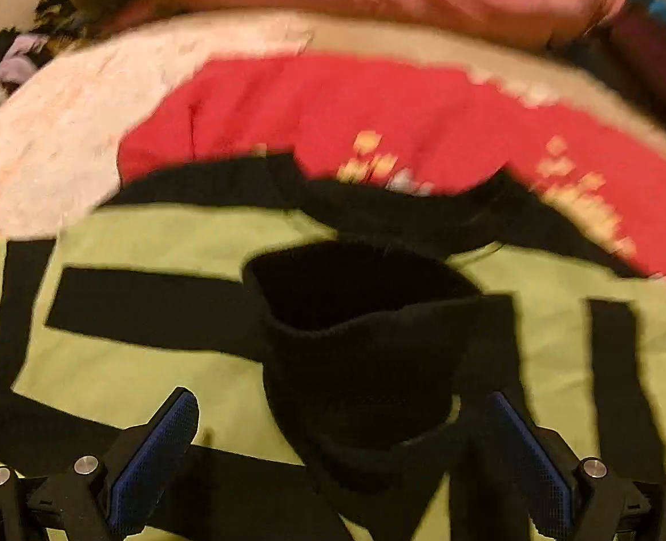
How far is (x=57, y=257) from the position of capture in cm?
17.3

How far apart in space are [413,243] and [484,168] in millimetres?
103

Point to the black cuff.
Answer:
(362, 344)

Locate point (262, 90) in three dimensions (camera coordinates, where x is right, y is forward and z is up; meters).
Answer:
(-0.060, 0.267, 0.153)

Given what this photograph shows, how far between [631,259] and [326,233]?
0.224m

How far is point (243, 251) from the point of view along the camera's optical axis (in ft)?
0.567

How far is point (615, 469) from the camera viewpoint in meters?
0.107

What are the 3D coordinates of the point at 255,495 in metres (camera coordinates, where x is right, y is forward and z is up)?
(-0.029, 0.109, -0.082)

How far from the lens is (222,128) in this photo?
9.10 inches

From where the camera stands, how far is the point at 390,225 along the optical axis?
0.182 metres

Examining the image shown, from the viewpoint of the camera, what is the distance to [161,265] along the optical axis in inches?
6.61

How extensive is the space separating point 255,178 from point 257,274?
10.2 cm

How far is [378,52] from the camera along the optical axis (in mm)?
397

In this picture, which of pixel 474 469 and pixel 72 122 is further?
pixel 72 122

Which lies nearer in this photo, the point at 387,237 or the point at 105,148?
the point at 387,237

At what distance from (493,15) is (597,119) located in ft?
0.991

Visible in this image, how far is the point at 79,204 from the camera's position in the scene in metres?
0.217

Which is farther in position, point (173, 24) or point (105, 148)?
point (173, 24)

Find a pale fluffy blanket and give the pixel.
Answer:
(53, 122)
